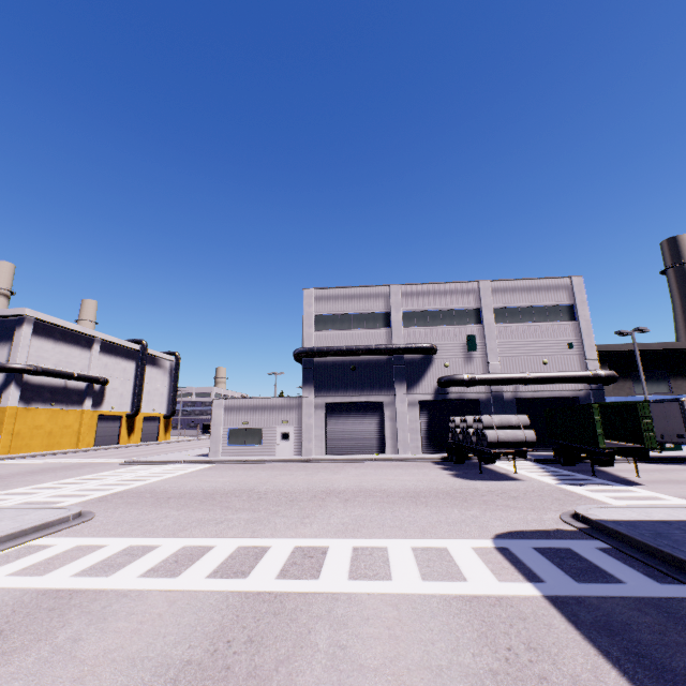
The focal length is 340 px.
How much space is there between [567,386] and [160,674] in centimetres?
3217

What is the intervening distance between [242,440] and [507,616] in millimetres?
27254

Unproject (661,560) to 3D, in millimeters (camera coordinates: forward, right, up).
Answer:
(7000, 6508, -4430)

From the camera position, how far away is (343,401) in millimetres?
29688

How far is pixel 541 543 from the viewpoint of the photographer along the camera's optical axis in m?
8.23

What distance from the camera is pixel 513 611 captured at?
5.36 meters

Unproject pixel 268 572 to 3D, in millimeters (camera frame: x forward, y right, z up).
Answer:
(6910, -1501, -4632)

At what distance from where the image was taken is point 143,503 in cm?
1341

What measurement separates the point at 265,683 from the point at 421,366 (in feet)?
88.9

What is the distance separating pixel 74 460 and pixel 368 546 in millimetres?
35080

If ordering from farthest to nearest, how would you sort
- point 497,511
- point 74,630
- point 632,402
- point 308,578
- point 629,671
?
point 632,402
point 497,511
point 308,578
point 74,630
point 629,671

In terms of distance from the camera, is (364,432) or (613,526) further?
(364,432)

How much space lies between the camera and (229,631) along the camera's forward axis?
4965 mm

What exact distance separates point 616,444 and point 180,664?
805 inches

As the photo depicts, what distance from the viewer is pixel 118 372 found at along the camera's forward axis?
52812 mm

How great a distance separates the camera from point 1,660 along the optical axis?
444cm

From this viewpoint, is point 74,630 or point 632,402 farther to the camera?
point 632,402

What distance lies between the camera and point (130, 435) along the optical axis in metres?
54.7

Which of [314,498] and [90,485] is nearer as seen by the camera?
[314,498]

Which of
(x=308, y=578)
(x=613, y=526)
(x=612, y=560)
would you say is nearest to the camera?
(x=308, y=578)

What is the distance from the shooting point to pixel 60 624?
5.23 metres

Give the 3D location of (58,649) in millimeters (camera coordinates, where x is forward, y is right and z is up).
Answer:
(4652, -3860, -4151)

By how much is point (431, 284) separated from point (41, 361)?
45.2 meters
